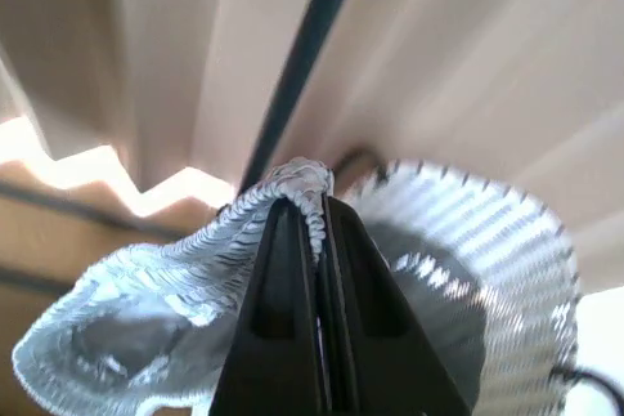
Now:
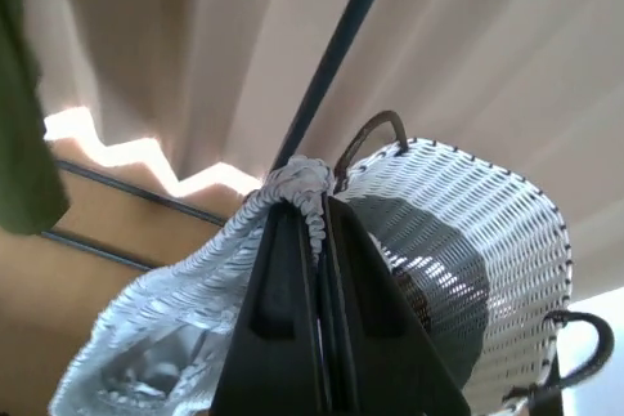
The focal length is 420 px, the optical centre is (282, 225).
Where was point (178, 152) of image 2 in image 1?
[135, 159]
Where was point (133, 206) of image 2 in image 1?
[91, 229]
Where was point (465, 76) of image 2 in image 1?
[455, 73]
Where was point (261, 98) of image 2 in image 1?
[223, 102]
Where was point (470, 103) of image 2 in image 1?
[461, 102]
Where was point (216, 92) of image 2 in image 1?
[171, 97]
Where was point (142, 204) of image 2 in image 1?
[101, 225]
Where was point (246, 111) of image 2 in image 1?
[208, 115]
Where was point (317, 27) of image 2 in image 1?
[279, 26]
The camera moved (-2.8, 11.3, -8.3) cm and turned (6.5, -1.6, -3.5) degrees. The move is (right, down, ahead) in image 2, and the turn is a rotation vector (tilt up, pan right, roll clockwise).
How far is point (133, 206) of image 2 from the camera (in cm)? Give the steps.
Same point in image 1: (91, 229)
Lens distortion: small
Without the rotation = (91, 229) rotated by (-6.5, 1.6, 3.5) degrees = (103, 265)
Disparity in y = 265 - 206 = 59 px
Pixels from centre = 265 - 225 = 40 px
Depth = (focal length * move down - pixels from centre * move ahead) / disparity = (420 * 11.3 - 40 * (-8.3)) / 59 = (4746 - (-332)) / 59 = 5078 / 59 = 86.1 cm
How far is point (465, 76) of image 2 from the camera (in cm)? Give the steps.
Same point in image 1: (455, 73)
Lens distortion: small
Without the rotation = (455, 73) rotated by (-6.5, 1.6, 3.5) degrees = (470, 134)
Disparity in y = 134 - 76 = 58 px
Pixels from centre = 134 - 225 = -91 px
Depth = (focal length * move down - pixels from centre * move ahead) / disparity = (420 * 11.3 - (-91) * (-8.3)) / 58 = (4746 - 755.3) / 58 = 3990.7 / 58 = 68.8 cm
